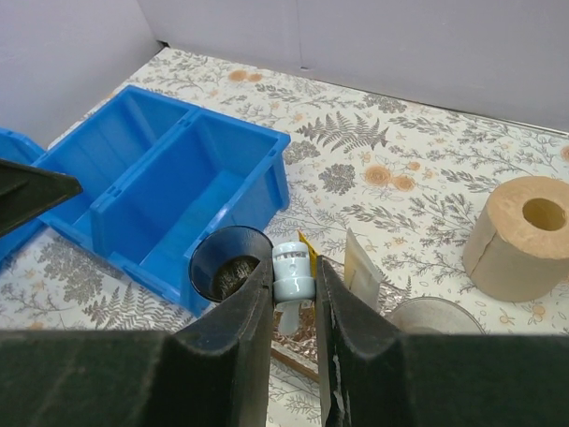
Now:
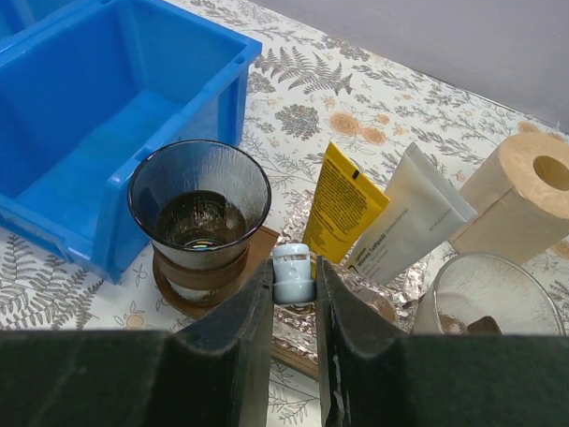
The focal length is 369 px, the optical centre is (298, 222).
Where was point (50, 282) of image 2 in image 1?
[162, 316]
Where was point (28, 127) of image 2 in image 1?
[146, 215]
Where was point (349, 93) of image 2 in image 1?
[384, 146]
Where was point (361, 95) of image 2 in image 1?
[395, 146]
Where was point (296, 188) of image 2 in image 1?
[332, 237]
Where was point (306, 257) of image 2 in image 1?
moved
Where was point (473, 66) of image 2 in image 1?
[509, 98]
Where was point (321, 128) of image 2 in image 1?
[356, 182]
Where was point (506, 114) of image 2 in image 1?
[549, 141]
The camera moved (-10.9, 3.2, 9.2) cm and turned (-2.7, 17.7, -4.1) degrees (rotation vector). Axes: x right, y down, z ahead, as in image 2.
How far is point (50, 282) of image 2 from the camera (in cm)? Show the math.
Same point in image 1: (162, 316)
Lens distortion: small
Without the rotation = (162, 316) rotated by (2.7, -17.7, 4.1) degrees = (6, 297)
Shift in x = 6 - 50 = -44 px
Pixels from centre = 6 - 298 = -292 px
Depth = (focal length * move right - pixels from centre * move ahead) / shift = (369 * (-10.9) - (-292) * 9.2) / (-44) = (-4022.1 - (-2686.4)) / (-44) = -1335.7 / (-44) = 30.4 cm
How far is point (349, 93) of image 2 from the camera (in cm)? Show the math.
Same point in image 1: (384, 146)
Lens distortion: small
Without the rotation = (384, 146) rotated by (2.7, -17.7, 4.1) degrees = (275, 132)
Shift in x = 275 - 349 = -74 px
Pixels from centre = 275 - 298 = -23 px
Depth = (focal length * move right - pixels from centre * move ahead) / shift = (369 * (-10.9) - (-23) * 9.2) / (-74) = (-4022.1 - (-211.6)) / (-74) = -3810.5 / (-74) = 51.5 cm
